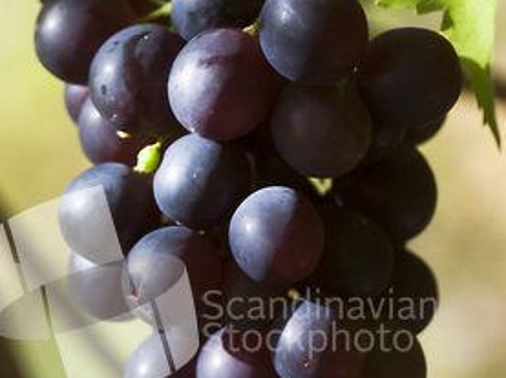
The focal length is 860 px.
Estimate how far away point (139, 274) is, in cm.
15.3
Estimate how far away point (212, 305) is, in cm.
16.4
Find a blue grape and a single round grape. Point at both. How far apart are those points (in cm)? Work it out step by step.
Blue grape: pixel (313, 30), depth ≈ 13.8 cm
Single round grape: pixel (221, 84), depth ≈ 14.4 cm
Offset in the image plane ≈ 1.6 cm
Depth offset = 14.4 - 13.8 = 0.6 cm
Total distance = √(offset in the image plane² + depth offset²) = √(1.6² + 0.6²) = 1.7 cm
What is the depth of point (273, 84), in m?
0.15
